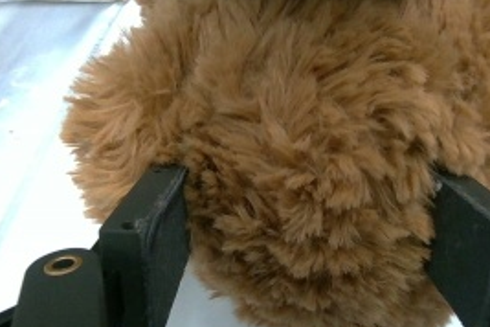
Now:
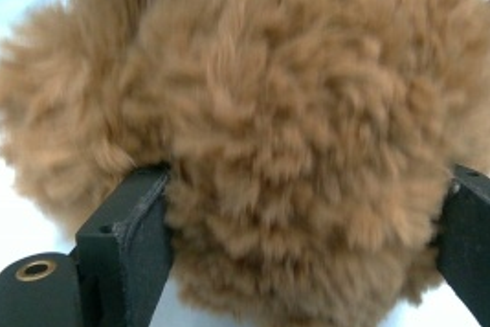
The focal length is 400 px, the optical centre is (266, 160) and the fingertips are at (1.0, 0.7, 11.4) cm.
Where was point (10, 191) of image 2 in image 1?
[80, 216]
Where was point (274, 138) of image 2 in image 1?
[330, 166]
